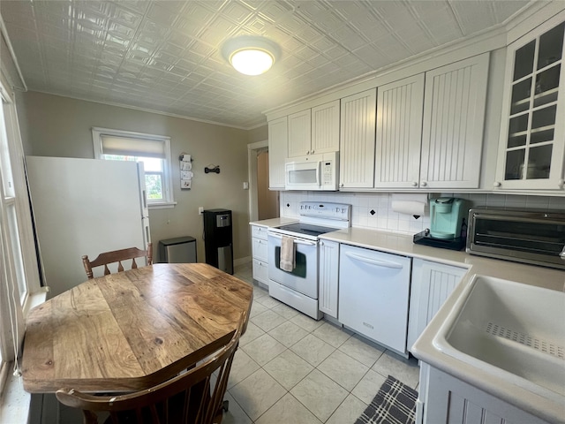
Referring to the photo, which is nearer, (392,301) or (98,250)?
(392,301)

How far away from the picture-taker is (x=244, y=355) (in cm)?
193

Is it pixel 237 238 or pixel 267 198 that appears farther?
pixel 267 198

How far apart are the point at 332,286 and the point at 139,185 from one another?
7.27 feet

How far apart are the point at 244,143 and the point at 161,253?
7.28ft

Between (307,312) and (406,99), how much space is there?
87.3 inches

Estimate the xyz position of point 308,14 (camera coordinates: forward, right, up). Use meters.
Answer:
(1.35, 0.15, 1.16)

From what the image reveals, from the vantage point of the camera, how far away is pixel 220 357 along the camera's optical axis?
0.73 metres

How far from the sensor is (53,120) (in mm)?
2406

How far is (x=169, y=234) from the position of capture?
128 inches

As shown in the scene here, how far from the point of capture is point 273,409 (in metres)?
1.46

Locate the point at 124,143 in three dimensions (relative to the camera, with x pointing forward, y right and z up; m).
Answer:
(2.86, -1.96, 0.85)

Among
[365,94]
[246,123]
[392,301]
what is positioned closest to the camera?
[392,301]

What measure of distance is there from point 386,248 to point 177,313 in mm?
1490

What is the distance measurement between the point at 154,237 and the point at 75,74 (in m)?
1.91

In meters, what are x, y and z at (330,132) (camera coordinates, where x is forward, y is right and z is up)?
(2.46, 0.52, 0.85)

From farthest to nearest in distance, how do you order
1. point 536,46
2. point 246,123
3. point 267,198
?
point 267,198, point 246,123, point 536,46

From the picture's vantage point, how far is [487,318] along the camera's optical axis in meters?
1.11

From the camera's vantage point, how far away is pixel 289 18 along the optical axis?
1385 millimetres

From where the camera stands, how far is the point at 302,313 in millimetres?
2547

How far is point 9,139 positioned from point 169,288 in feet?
4.84

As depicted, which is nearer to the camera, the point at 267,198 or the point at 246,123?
the point at 246,123

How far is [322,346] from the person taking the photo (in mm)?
2025
